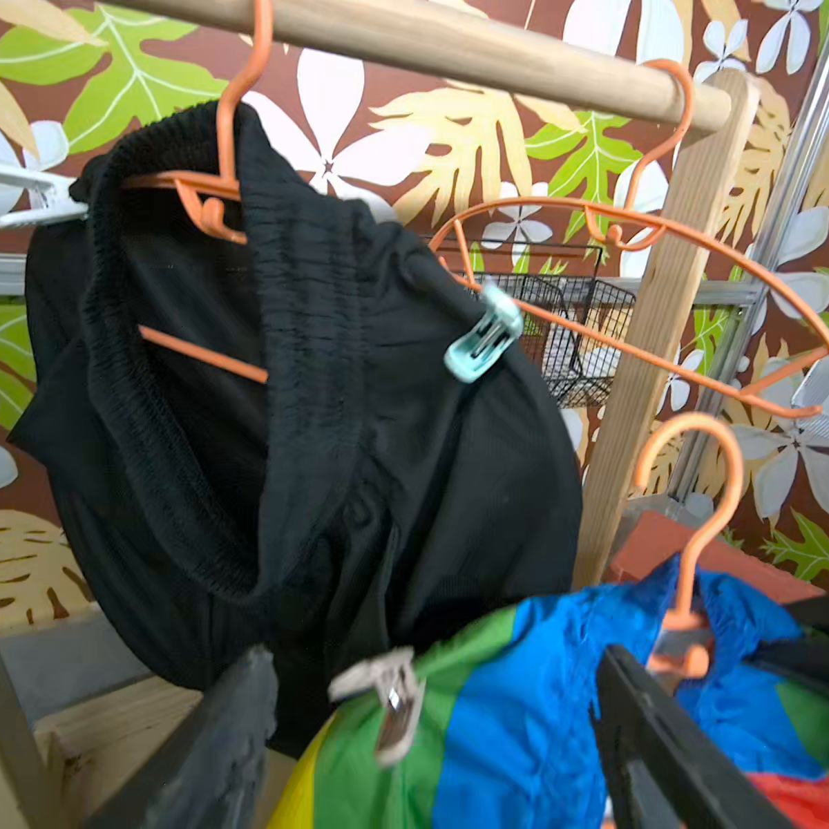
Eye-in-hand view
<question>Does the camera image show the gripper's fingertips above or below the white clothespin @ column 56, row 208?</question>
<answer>below</answer>
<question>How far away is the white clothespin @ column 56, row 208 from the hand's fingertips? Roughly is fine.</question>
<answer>~30 centimetres</answer>
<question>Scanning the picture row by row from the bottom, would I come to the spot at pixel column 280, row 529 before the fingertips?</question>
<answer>no</answer>
